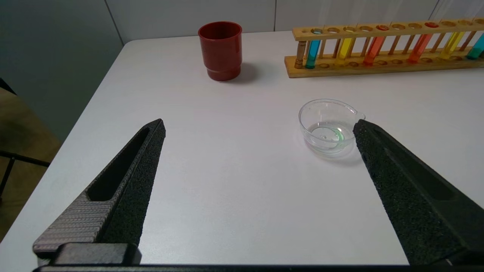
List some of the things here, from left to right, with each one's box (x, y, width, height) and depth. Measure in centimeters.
1. red cup: [198, 22, 44, 59], 42.6 cm
2. wooden test tube rack: [285, 19, 199, 59], 48.9 cm
3. clear glass bowl: [299, 99, 66, 57], 38.9 cm
4. colored test tube: [305, 40, 16, 29], 44.6 cm
5. colored test tube: [335, 0, 31, 66], 47.1 cm
6. colored test tube: [363, 0, 40, 66], 45.0 cm
7. colored test tube: [408, 0, 45, 63], 46.1 cm
8. colored test tube: [439, 0, 45, 59], 45.2 cm

